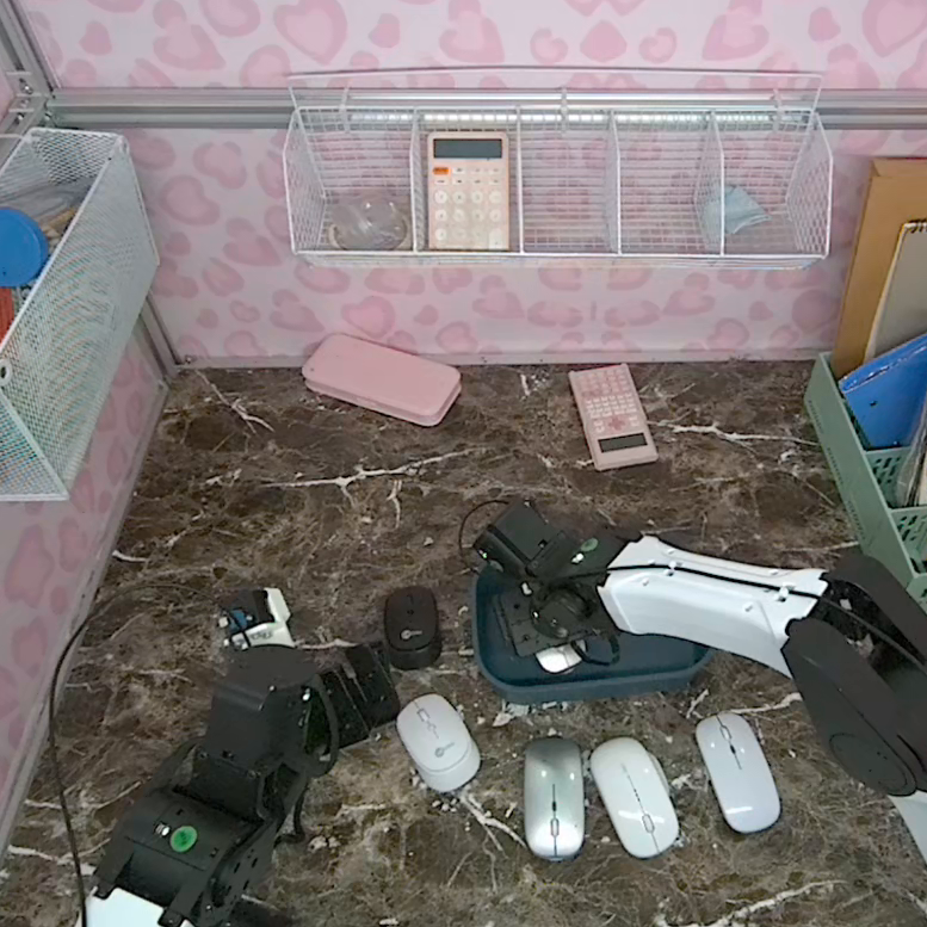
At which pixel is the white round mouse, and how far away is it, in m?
(433, 734), 0.871 m
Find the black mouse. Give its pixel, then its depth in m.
(412, 615), 0.957 m
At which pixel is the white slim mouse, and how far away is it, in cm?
(640, 798), 83.0 cm
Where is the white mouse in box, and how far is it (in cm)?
(737, 767), 85.2 cm
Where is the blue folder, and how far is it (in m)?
(881, 400), 1.021 m
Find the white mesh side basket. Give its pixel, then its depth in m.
(22, 430), 0.746 m
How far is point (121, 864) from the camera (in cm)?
53.1
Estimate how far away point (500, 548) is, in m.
0.785
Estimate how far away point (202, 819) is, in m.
0.555
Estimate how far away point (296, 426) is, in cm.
116.7
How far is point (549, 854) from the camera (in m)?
0.818
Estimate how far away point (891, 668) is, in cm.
57.1
